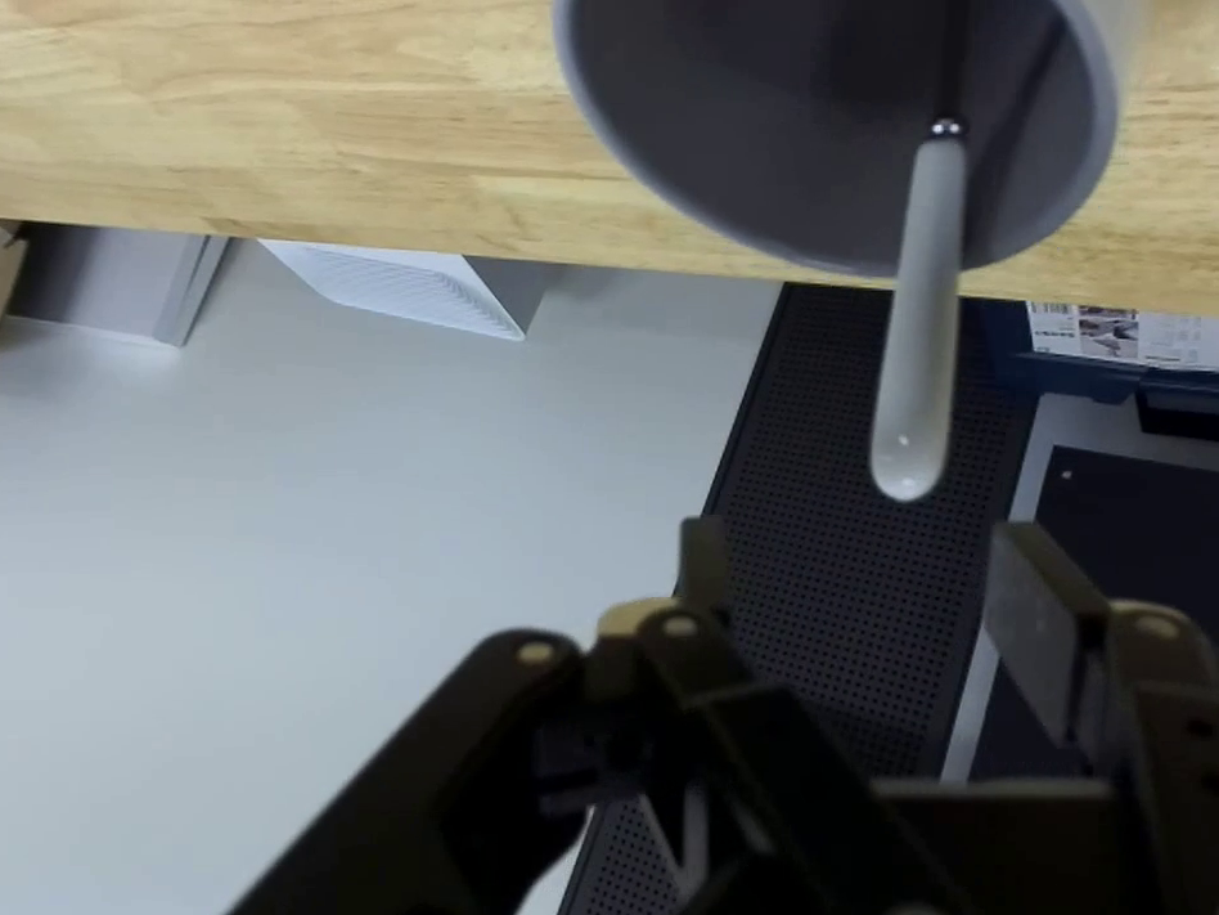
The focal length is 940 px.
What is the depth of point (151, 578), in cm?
140.8
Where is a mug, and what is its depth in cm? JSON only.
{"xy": [758, 101], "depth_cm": 17.9}
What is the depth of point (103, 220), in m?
0.697
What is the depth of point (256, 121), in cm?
47.7
